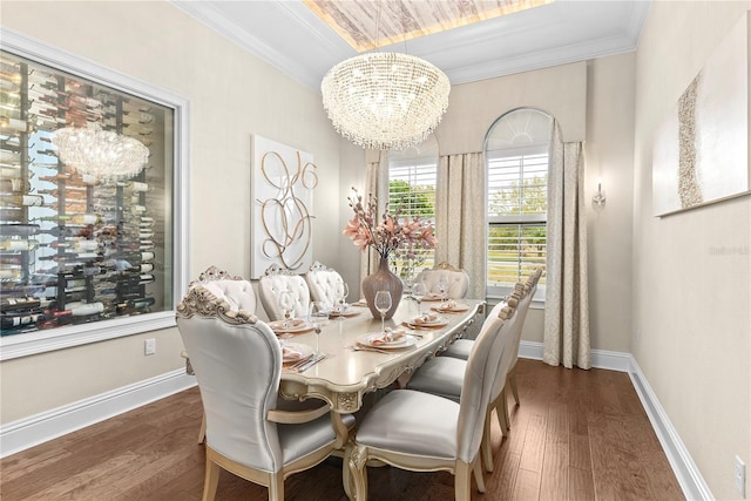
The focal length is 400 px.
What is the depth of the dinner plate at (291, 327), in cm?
239.5
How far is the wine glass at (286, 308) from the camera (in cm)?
294.1
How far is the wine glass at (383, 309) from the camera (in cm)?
227.7
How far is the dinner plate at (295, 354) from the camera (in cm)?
185.8
